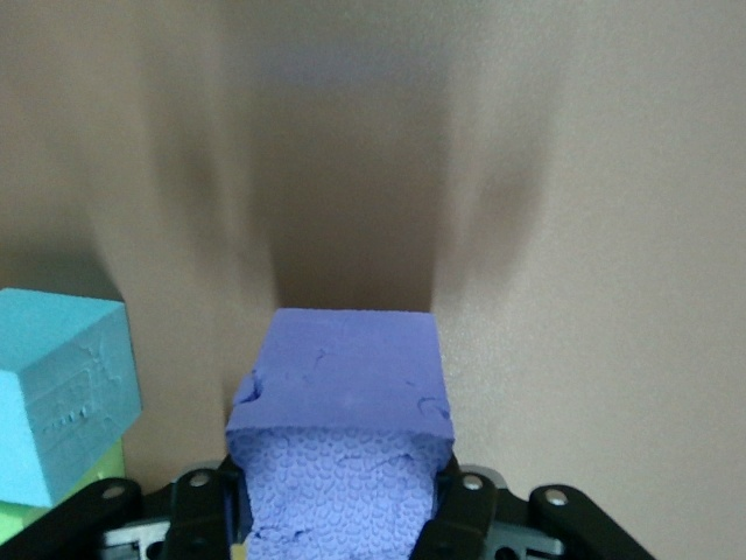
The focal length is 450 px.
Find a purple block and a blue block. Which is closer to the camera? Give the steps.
Purple block: at (339, 378), depth ≈ 13.4 cm
Blue block: at (58, 386), depth ≈ 16.8 cm
Depths: 13.4 < 16.8
Answer: purple block
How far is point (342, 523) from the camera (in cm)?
12.8
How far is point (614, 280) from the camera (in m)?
0.17
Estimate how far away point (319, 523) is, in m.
0.13
